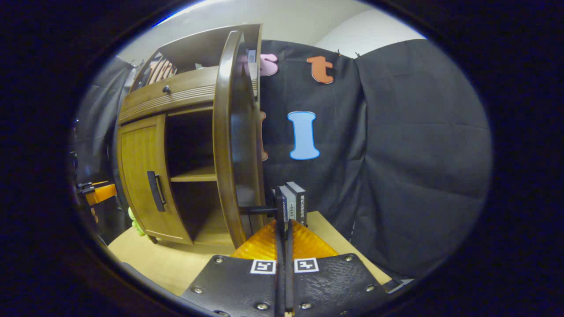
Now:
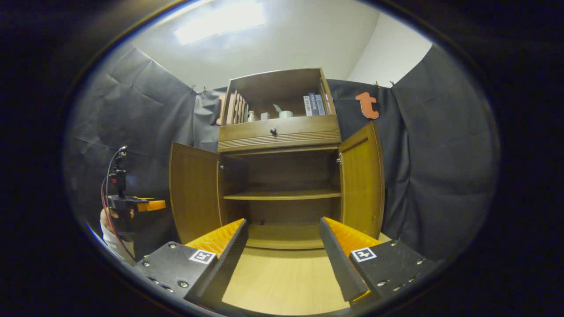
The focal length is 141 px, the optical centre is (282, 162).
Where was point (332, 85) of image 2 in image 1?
[279, 45]
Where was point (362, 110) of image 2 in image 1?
[312, 73]
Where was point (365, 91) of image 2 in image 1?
[320, 55]
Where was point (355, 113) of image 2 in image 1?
[303, 75]
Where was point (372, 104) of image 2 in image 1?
[327, 68]
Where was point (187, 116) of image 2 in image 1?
[115, 91]
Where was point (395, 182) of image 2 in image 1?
[346, 159]
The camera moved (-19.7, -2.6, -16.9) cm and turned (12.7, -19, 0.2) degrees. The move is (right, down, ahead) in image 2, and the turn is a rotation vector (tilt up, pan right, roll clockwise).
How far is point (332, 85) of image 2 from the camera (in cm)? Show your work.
In image 1: (279, 45)
Lens distortion: too large to triangulate
Depth by eye ≈ 100.1 cm
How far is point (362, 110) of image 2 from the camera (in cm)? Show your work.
In image 1: (312, 73)
Lens distortion: too large to triangulate
Depth by eye ≈ 93.0 cm
